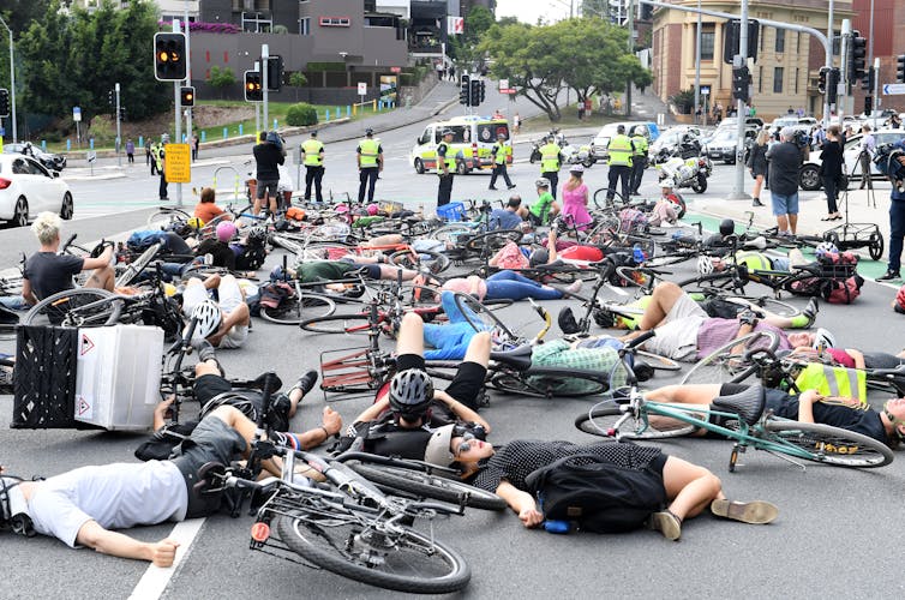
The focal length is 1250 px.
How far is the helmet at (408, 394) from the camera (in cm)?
689.8
